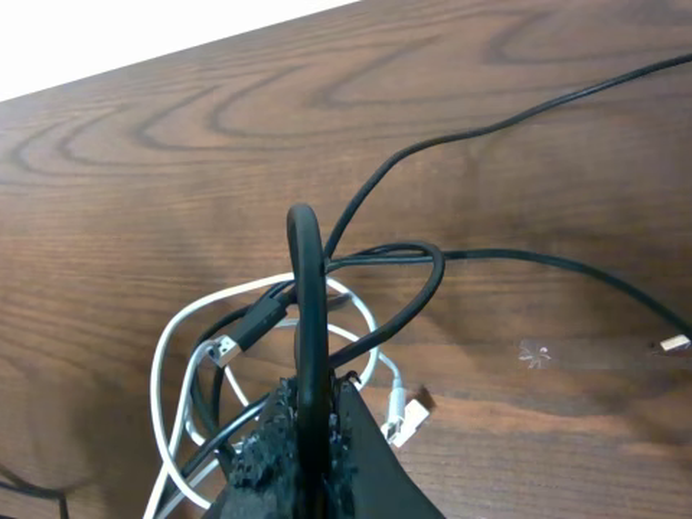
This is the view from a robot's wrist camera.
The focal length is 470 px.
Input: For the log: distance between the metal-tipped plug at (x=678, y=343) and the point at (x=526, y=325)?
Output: 6.6 cm.
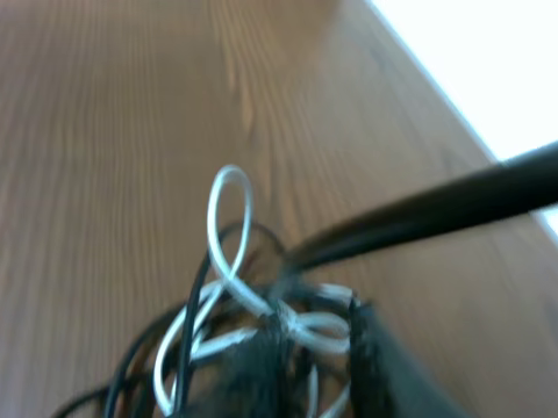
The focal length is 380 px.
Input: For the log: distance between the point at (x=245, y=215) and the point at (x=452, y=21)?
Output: 47.7 cm.
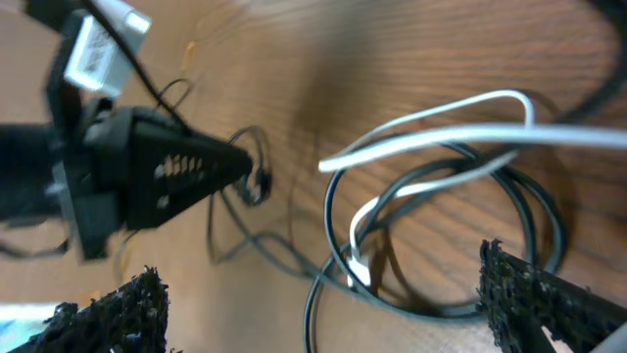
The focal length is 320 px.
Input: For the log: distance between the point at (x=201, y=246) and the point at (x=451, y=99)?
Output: 35.2 cm.
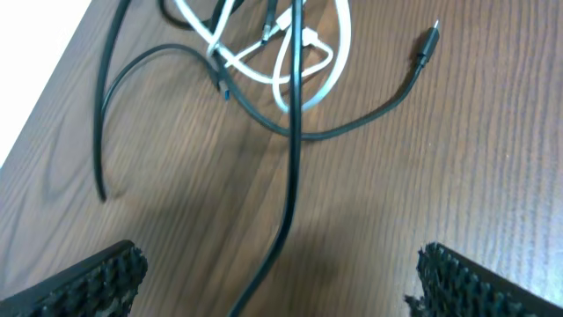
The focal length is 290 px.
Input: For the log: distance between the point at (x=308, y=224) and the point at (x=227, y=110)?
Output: 11.8 cm.
